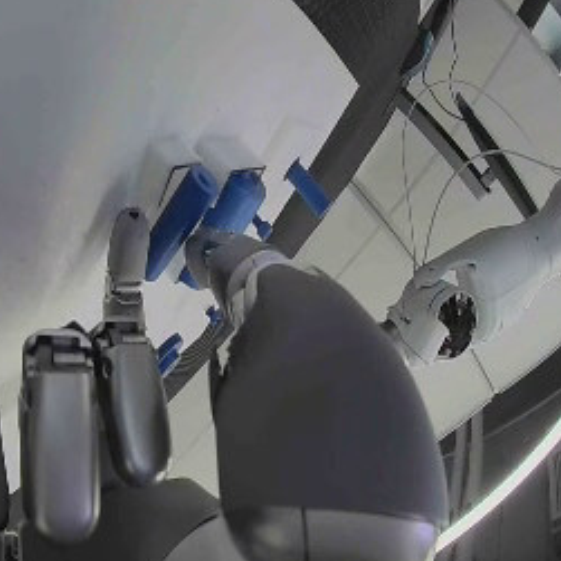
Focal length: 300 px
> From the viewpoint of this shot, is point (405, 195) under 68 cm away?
No.
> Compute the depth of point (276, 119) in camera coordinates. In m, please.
0.180 m.
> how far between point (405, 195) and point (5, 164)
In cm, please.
165.6 cm.
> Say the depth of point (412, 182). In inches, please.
58.5 in.
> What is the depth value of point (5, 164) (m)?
0.050 m.
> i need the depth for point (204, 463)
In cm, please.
131.9 cm.
